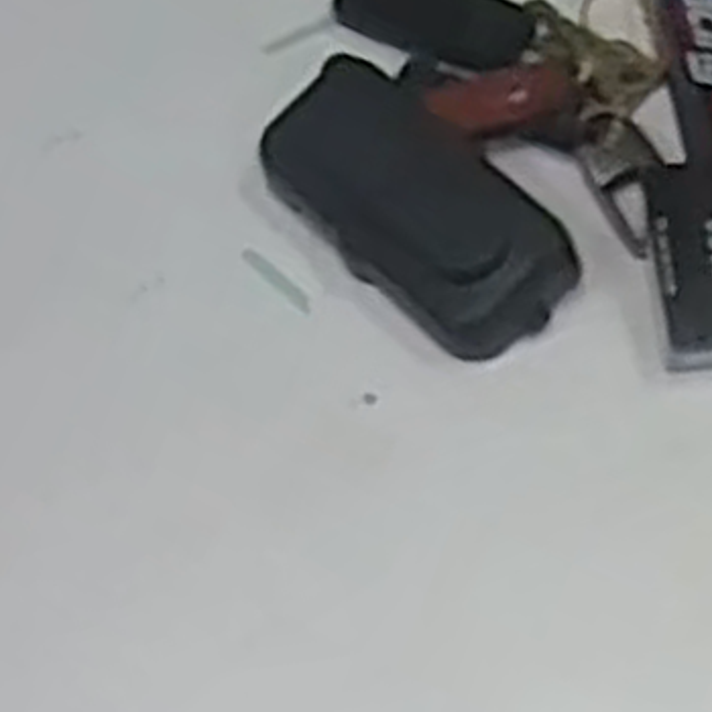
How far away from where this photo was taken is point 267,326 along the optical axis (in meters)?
0.504

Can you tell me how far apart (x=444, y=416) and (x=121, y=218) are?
12.9 centimetres

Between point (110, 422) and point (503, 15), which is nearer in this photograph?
point (110, 422)

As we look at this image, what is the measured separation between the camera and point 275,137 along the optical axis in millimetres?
522

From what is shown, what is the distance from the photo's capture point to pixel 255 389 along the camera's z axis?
0.494 metres

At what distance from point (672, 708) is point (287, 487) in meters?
0.130

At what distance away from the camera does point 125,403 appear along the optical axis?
50.0 centimetres

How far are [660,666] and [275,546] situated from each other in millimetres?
115

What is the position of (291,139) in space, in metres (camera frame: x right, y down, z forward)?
(-0.020, -0.068, 0.520)

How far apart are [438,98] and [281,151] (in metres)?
0.052

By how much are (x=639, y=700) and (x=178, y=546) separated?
0.140 metres

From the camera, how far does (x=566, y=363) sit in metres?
0.481

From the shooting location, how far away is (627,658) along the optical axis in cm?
42.7

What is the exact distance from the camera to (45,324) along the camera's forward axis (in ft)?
1.690

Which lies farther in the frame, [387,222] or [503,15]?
[503,15]

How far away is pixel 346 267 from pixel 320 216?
0.74 inches

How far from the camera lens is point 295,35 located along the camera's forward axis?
22.01 inches

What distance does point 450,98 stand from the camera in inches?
20.39

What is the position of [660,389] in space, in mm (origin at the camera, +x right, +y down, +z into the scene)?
(90, 10, 472)

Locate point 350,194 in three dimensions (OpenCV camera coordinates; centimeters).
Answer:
(-0.1, -5.0, 50.9)
